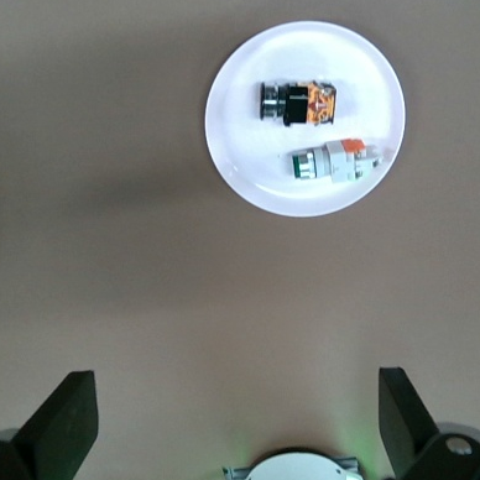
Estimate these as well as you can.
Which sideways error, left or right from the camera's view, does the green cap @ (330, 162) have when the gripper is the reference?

Right.

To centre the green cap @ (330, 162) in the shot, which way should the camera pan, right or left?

Right.

